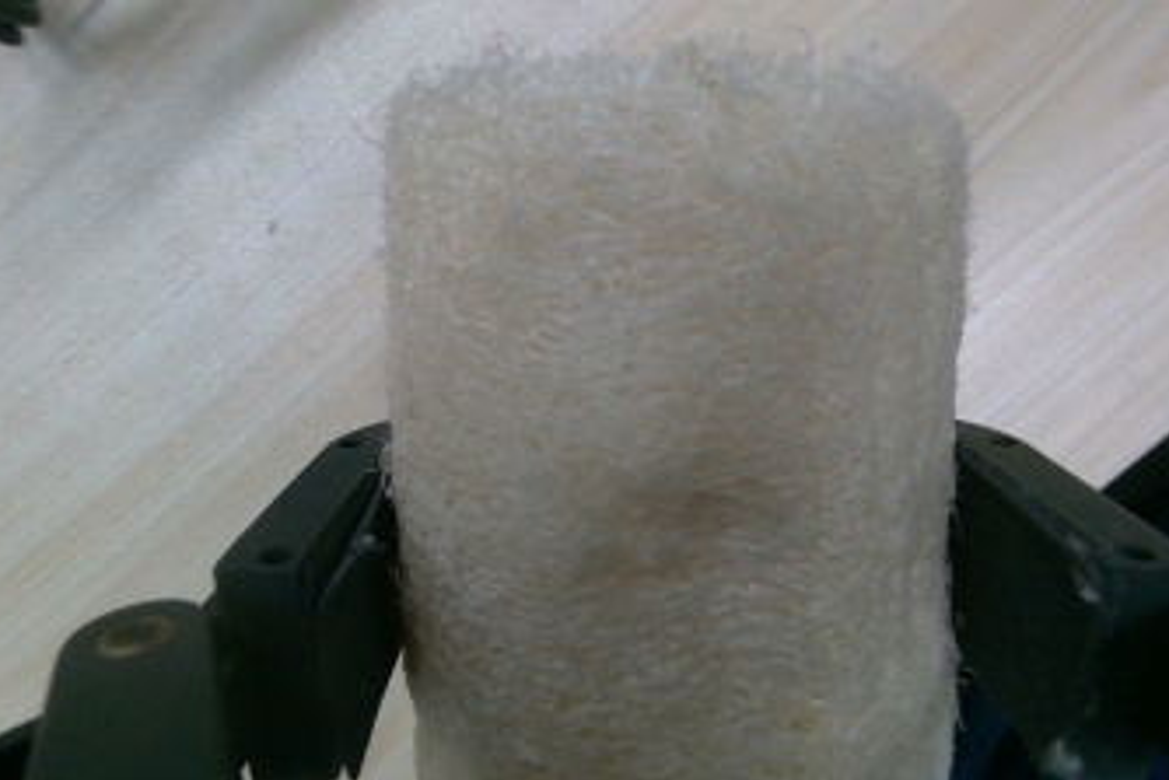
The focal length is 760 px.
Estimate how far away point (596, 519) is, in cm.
6.7
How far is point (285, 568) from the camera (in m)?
0.065
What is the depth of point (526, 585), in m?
0.070
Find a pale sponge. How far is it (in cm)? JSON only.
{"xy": [673, 232], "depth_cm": 6.1}
